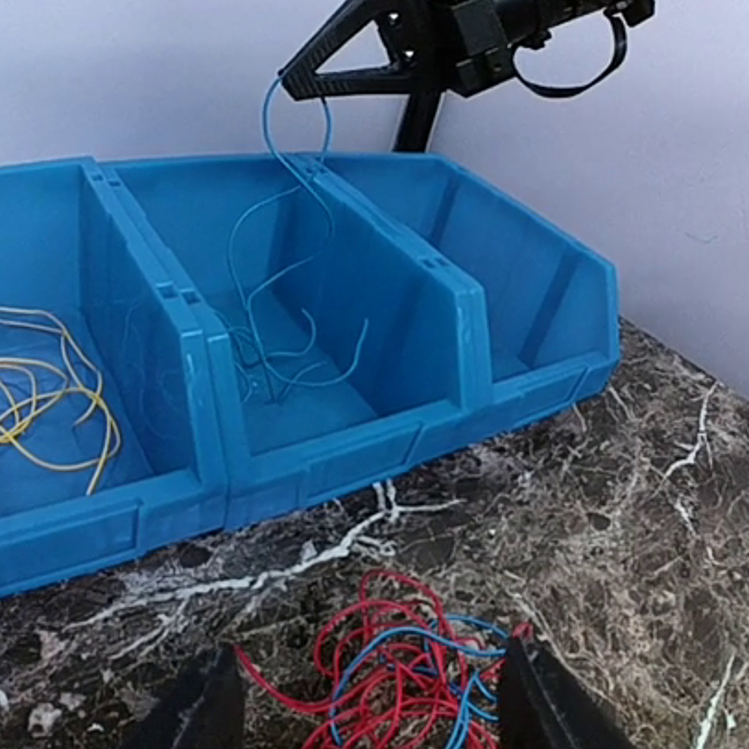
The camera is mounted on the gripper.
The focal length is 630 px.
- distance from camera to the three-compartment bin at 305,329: 47 cm
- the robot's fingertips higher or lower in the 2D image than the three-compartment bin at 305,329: lower
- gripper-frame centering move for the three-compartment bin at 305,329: 4 cm left and 9 cm down
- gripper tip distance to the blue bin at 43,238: 37 cm
